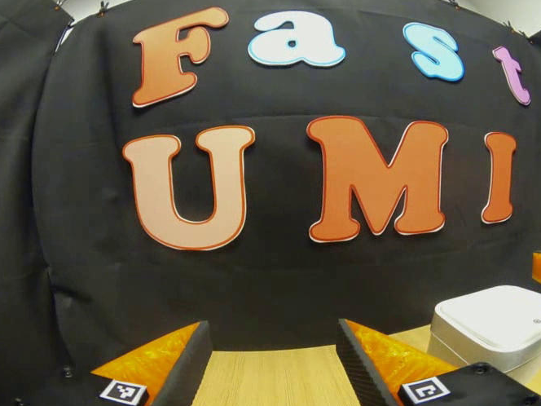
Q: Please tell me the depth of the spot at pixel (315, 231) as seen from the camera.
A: ~57.1 centimetres.
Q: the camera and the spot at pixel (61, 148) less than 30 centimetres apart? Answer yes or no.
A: No.
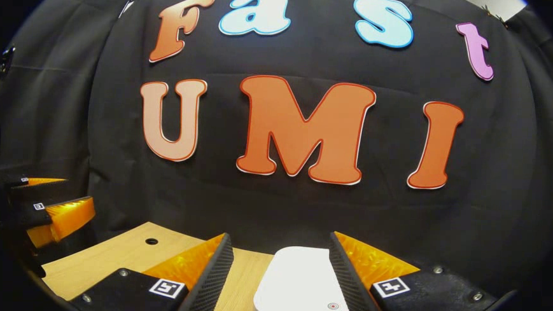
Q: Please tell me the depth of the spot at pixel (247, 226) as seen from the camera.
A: ~66.8 centimetres.
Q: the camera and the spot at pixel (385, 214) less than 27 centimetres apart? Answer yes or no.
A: No.
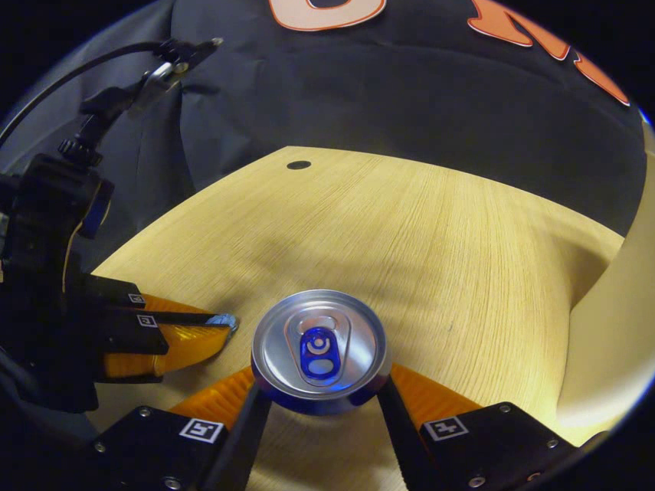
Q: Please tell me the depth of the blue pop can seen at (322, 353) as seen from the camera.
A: ~10.1 centimetres.
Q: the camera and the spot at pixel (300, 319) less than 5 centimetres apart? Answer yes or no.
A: No.
